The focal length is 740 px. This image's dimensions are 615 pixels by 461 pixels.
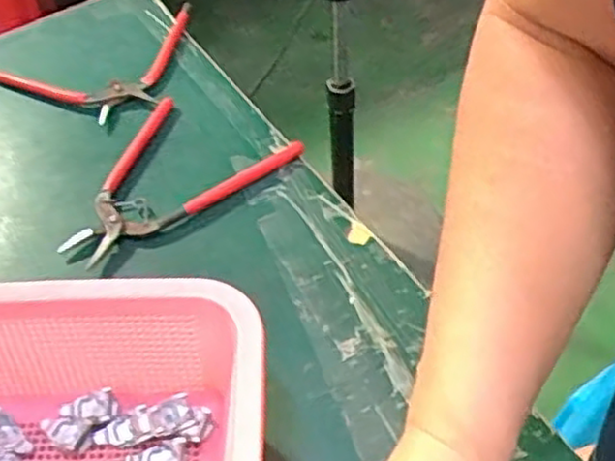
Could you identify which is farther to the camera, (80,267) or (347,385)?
(80,267)

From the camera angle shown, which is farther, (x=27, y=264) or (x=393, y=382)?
(x=27, y=264)

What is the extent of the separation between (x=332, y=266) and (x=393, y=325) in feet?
0.179

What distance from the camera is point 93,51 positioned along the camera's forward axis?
0.589 m

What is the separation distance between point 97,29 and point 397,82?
3.750ft

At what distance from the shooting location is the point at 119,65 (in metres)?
0.589

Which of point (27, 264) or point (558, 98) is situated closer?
point (558, 98)

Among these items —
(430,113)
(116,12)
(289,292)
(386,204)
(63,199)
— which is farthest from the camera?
(430,113)

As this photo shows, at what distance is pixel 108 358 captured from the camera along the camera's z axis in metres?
0.385

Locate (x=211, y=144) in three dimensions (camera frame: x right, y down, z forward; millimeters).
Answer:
(-67, -60, 519)

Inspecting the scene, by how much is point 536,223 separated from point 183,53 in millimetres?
367

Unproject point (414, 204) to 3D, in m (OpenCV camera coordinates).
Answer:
(0.206, -0.050, 1.441)

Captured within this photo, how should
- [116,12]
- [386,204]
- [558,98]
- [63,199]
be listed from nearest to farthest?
1. [558,98]
2. [63,199]
3. [116,12]
4. [386,204]

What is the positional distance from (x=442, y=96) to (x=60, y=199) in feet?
4.225

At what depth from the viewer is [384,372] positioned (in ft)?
1.343

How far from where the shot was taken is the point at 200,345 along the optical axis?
37.5 centimetres

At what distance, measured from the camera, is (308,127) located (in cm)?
155.7

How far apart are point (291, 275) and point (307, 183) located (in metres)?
0.078

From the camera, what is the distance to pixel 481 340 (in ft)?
1.027

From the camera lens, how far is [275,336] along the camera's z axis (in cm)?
42.5

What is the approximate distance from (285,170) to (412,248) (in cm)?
91.0

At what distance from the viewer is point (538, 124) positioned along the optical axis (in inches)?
12.20

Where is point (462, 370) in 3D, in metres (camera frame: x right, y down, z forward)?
(0.065, 0.058, 0.310)
